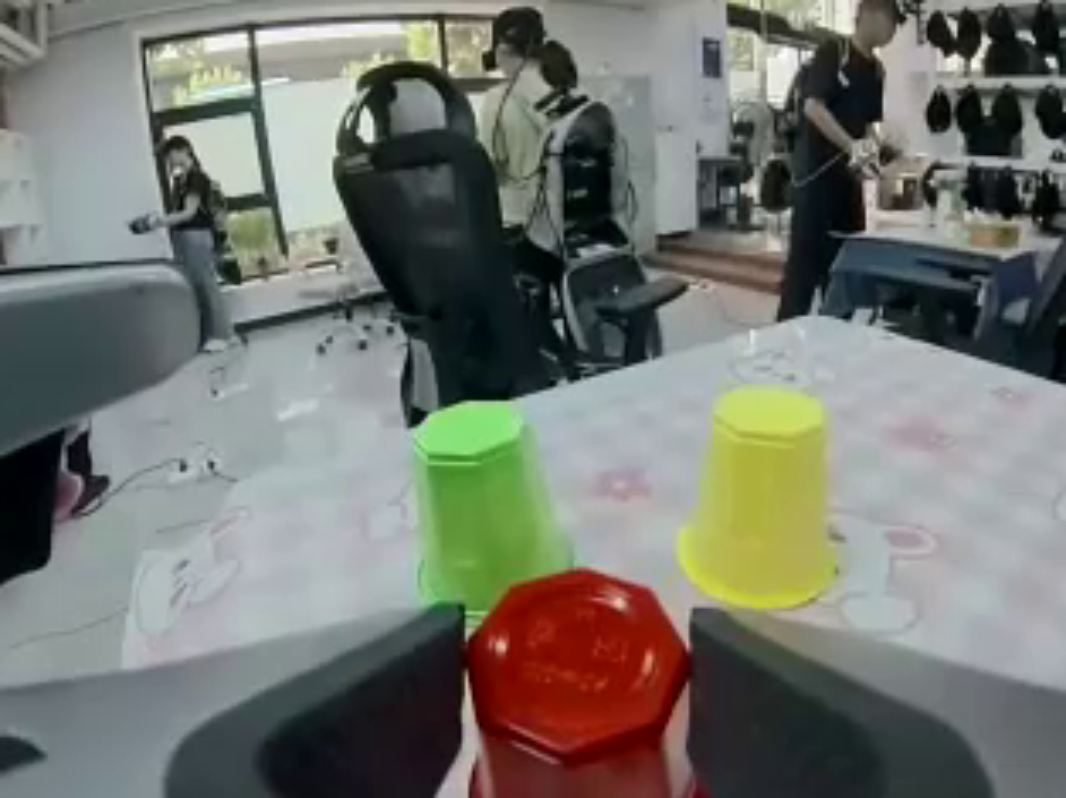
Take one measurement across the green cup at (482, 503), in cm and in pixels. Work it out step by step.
Physical size: about 5.6 cm
Endpoints: (415, 526), (544, 484)
Size in pixels = sqrt((544 - 415)^2 + (526 - 484)^2) = 136 px
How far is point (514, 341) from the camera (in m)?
0.889
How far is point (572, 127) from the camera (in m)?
1.368
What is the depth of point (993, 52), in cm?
197.5
